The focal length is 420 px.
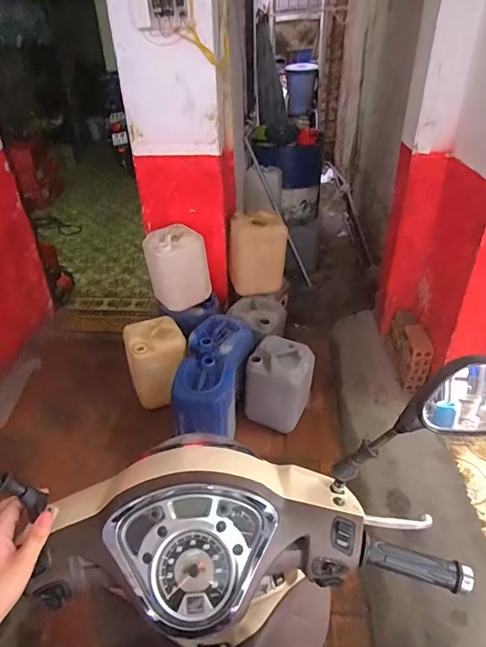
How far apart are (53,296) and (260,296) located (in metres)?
1.311

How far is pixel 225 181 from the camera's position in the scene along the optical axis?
81.59 inches

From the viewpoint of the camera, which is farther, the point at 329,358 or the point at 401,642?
the point at 329,358

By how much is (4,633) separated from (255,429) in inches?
44.47

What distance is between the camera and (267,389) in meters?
1.820

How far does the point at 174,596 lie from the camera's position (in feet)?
1.572

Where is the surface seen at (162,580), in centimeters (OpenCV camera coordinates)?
(-9.4, 29.8, 48.7)

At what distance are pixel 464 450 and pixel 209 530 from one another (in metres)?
1.570

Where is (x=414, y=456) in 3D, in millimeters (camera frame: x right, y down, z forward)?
(692, 537, 1716)

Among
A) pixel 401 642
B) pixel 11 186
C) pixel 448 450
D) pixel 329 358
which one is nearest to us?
pixel 401 642

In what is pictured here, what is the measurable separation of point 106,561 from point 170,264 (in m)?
1.466

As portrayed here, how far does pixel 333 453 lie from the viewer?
5.907ft

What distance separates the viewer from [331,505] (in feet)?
1.689

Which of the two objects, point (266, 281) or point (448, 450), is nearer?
point (448, 450)

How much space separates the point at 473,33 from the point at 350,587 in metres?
1.915

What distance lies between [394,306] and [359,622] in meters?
1.447

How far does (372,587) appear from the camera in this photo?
4.291 feet

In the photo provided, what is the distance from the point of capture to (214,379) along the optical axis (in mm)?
1675

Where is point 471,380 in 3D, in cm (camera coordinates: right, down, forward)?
(49.5, 12.5, 92.6)

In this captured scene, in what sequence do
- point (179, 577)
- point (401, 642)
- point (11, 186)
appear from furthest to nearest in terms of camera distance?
point (11, 186), point (401, 642), point (179, 577)

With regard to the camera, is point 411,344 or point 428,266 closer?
point 411,344

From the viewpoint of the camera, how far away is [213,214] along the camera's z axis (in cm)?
200.1

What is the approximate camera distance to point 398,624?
3.988 feet
